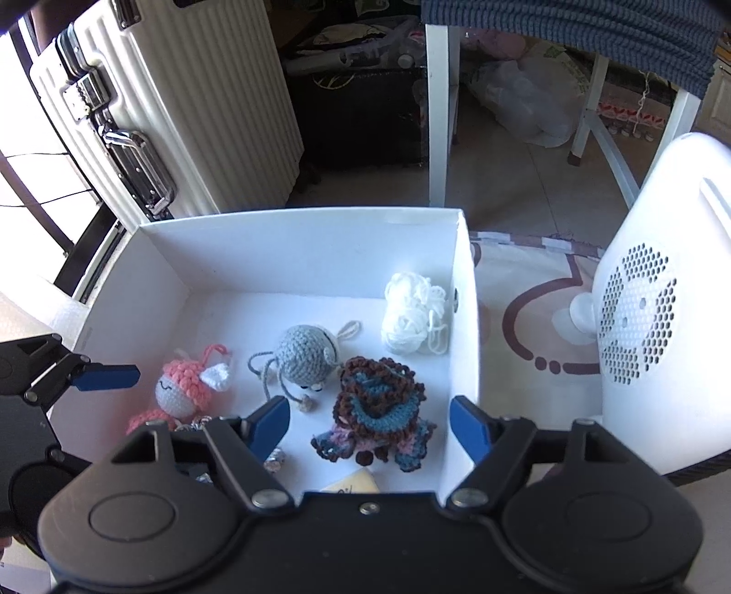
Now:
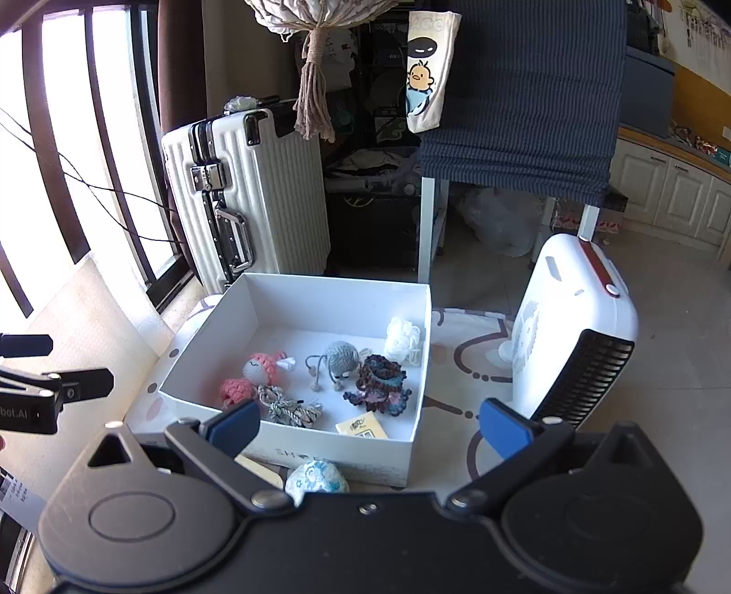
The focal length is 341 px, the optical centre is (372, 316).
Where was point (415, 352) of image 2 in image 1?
[439, 331]
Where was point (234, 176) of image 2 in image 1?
[116, 82]
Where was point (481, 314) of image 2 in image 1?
[538, 244]
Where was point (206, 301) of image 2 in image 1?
hidden
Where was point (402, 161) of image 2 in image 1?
[392, 31]
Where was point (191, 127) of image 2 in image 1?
[55, 39]
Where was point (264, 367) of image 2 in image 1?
[181, 389]
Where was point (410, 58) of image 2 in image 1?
out of view
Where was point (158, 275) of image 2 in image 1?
[75, 238]
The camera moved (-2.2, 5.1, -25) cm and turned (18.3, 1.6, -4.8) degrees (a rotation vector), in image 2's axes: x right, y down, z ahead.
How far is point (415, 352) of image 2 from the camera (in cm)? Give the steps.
In image 1: (439, 331)
Lens distortion: small
With the camera's turn undone = (439, 331) rotated by (-18.3, -1.6, 4.8) degrees = (427, 451)
Disparity in y = 451 - 352 = 99 px
Pixels from centre = 451 - 316 = 135 px
Depth = (focal length * move down - pixels from centre * move ahead) / disparity = (341 * 5.1 - 135 * (-25)) / 99 = (1739.1 - (-3375)) / 99 = 5114.1 / 99 = 51.7 cm
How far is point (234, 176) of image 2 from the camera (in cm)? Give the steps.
In image 1: (116, 82)
Lens distortion: too large to triangulate
Depth ~ 53.6 cm
